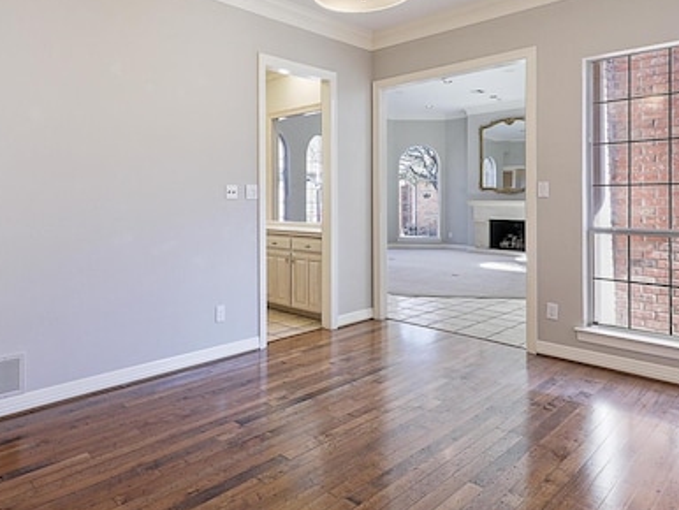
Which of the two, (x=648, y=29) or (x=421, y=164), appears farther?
(x=421, y=164)

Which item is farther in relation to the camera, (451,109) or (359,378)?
(451,109)

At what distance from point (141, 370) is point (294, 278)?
218 centimetres

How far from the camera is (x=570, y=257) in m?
4.08

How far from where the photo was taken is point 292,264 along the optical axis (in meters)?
5.43

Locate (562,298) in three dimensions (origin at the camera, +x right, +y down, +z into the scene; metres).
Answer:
(1.69, 0.30, 4.17)

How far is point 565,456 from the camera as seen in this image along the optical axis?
2.68 m

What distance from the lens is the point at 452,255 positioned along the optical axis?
35.1 ft

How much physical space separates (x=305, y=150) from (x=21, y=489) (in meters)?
5.79

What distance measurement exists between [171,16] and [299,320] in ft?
10.3

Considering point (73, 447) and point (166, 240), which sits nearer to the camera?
point (73, 447)

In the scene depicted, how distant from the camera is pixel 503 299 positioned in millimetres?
6547

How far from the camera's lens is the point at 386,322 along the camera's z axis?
5.28 m

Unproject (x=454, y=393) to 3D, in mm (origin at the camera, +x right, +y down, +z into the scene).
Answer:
(715, 855, 3461)

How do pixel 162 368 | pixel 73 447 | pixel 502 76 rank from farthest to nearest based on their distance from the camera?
pixel 502 76 → pixel 162 368 → pixel 73 447

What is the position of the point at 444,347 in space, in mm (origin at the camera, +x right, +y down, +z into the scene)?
(848, 738, 4465)

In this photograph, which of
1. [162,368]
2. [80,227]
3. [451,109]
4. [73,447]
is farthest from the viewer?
[451,109]

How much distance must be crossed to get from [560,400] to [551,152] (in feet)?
6.05

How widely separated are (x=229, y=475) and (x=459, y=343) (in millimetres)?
2649

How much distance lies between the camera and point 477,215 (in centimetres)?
1168

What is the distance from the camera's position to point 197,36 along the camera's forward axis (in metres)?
3.58

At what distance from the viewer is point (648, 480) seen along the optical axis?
98.4 inches

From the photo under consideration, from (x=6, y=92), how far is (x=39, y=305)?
124cm
